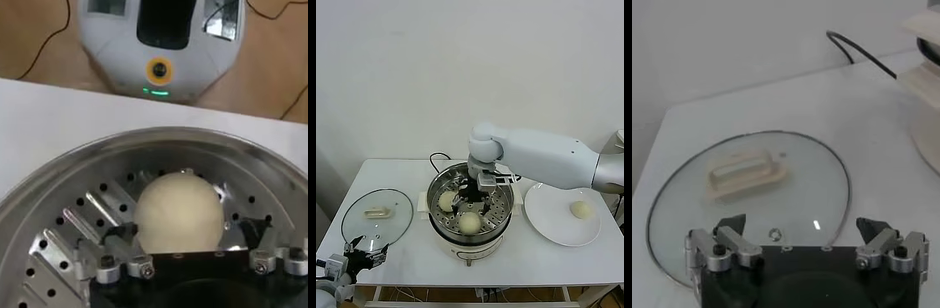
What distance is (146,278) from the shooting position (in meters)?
0.145

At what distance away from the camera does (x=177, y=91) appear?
0.984 m

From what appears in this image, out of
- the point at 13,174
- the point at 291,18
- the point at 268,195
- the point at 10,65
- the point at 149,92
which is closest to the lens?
the point at 268,195

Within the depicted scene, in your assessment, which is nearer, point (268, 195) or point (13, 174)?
point (268, 195)

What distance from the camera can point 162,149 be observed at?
0.253 m

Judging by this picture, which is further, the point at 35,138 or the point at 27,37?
the point at 27,37

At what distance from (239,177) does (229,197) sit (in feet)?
0.068

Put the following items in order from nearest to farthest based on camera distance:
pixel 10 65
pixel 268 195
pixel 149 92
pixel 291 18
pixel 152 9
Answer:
pixel 268 195 < pixel 152 9 < pixel 149 92 < pixel 10 65 < pixel 291 18

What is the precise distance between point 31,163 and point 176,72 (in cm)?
66.4

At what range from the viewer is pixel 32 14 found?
114.4 cm

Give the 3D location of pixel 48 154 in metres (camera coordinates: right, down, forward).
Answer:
(-0.140, 0.000, 0.393)

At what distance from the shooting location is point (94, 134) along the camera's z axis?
0.398 m

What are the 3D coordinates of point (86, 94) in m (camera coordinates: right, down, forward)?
(-0.091, -0.080, 0.397)

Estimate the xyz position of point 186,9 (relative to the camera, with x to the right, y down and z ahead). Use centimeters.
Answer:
(9.5, -41.5, 83.2)

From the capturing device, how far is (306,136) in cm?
43.1

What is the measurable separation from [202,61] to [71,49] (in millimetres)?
536

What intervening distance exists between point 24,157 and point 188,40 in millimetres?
720

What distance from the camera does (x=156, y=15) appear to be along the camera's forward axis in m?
0.853

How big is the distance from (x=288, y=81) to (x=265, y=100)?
5.79 inches

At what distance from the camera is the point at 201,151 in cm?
25.7

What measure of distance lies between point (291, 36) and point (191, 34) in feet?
1.975

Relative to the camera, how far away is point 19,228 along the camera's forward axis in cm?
22.4
